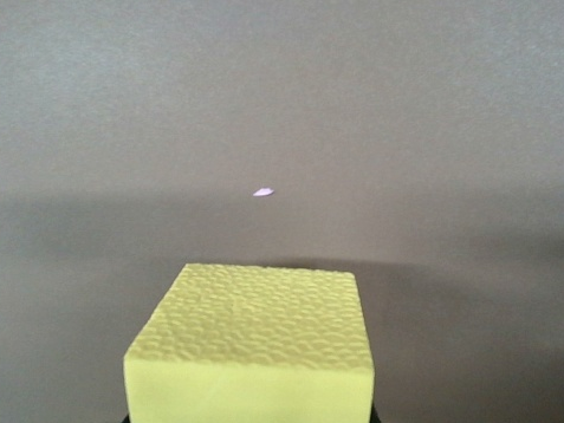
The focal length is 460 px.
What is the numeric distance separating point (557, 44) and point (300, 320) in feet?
0.471

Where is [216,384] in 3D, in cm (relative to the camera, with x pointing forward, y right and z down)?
(10.4, -1.5, 4.0)

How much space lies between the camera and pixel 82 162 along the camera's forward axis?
0.696ft

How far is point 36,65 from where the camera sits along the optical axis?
20.7 cm

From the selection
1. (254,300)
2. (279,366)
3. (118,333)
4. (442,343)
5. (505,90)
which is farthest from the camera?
(118,333)

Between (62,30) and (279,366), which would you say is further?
(62,30)

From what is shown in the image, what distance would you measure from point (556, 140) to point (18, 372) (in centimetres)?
27.9

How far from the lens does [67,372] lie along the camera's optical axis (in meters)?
0.234

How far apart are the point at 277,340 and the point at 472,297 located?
0.116 meters

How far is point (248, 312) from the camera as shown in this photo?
12.7 centimetres

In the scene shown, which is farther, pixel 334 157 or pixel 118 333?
pixel 118 333

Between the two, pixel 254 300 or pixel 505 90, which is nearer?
pixel 254 300

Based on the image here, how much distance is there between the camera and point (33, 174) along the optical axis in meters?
0.217

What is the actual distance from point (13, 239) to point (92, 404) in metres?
0.094

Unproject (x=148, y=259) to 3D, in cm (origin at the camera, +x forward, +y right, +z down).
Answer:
(21.5, -6.3, 2.3)

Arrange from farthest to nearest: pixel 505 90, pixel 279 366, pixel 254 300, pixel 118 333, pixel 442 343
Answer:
pixel 118 333 > pixel 442 343 > pixel 505 90 > pixel 254 300 > pixel 279 366

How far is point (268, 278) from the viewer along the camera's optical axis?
0.493 ft

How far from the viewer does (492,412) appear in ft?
0.660

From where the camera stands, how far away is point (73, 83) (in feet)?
0.677

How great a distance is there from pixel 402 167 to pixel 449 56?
4.6cm

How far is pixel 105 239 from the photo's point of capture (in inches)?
8.55

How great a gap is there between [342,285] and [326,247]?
0.054 metres

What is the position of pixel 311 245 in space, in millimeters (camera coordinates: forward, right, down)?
(201, 13, 15)
